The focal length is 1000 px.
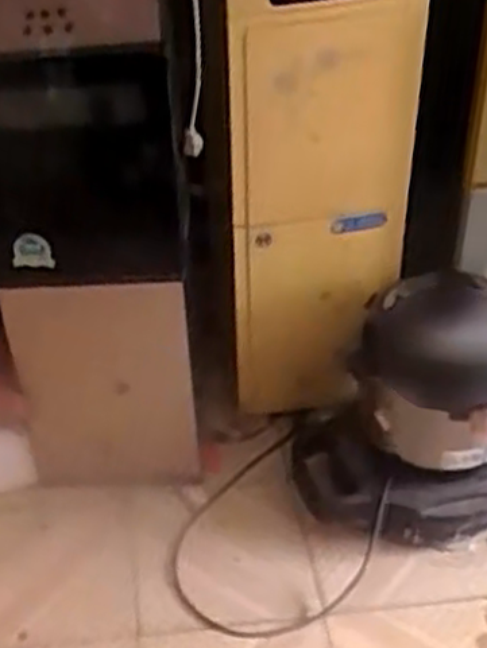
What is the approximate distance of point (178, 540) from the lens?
1.734 metres

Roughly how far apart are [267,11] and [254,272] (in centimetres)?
46.8

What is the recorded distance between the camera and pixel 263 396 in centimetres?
194.9

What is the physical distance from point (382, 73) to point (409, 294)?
1.141 feet

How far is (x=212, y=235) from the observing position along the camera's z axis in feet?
6.682

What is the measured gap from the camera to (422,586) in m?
1.648

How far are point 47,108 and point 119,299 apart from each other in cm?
33.0

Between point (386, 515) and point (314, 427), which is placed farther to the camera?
point (314, 427)

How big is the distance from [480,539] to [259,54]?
0.878 m

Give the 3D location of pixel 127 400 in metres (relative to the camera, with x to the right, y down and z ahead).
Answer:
(-0.206, 0.137, 1.755)

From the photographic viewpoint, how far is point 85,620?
1.646m

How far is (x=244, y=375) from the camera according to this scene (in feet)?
6.436

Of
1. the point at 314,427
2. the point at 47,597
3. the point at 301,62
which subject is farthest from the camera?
the point at 314,427

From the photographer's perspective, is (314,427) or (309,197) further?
(314,427)

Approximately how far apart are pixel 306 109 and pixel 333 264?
0.278 metres

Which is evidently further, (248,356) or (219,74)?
(248,356)

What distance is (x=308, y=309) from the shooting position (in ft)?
5.748

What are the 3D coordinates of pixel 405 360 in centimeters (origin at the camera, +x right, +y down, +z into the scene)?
(24.6, 6.0, 158.4)

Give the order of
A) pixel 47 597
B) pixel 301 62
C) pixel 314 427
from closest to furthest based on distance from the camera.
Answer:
pixel 301 62
pixel 47 597
pixel 314 427

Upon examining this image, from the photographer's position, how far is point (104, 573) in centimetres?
170.7

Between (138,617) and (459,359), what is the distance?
26.36 inches

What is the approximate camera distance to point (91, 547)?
1.741 metres

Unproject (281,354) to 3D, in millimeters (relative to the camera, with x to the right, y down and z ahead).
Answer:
(66, 60, 1855)
